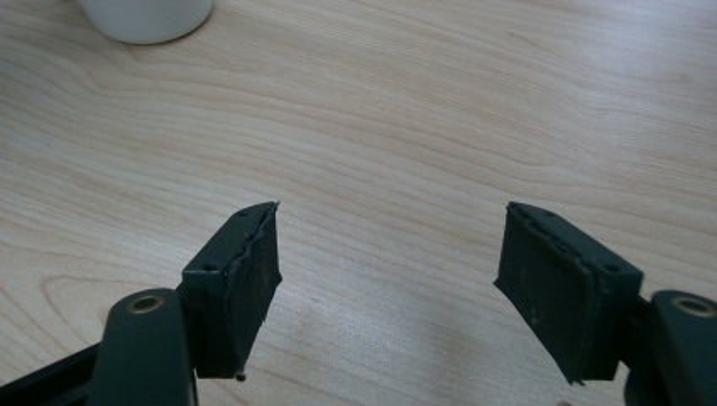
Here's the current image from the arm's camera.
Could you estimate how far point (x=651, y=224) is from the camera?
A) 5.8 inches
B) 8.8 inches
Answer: A
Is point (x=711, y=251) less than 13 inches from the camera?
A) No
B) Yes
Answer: B
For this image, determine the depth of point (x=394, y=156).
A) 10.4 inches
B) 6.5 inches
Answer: B
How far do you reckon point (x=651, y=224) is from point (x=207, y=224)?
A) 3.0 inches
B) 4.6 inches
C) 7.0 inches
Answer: C
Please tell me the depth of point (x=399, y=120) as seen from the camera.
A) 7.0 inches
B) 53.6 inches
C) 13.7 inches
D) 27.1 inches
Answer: A
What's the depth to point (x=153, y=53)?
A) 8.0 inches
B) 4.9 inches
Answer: A
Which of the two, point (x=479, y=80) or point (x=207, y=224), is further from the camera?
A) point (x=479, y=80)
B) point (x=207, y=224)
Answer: A
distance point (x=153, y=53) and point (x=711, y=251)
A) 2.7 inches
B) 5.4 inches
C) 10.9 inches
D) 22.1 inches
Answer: C
